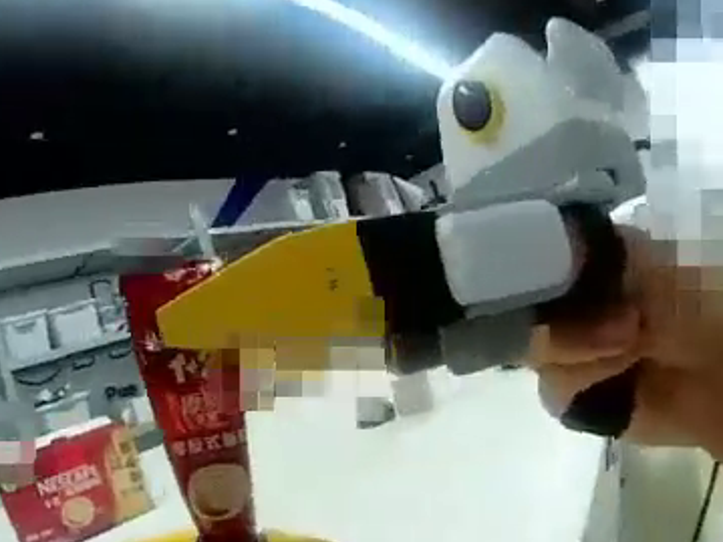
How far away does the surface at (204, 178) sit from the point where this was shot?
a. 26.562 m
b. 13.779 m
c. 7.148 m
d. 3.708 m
d
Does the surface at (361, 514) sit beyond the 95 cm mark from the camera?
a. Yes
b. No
b
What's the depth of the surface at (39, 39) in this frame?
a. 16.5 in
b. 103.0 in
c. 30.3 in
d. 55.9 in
d
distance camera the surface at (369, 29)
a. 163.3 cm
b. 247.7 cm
b
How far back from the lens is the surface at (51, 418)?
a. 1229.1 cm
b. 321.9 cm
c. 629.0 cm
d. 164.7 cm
d
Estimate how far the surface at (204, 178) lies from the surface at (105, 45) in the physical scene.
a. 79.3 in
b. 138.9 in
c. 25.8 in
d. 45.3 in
a
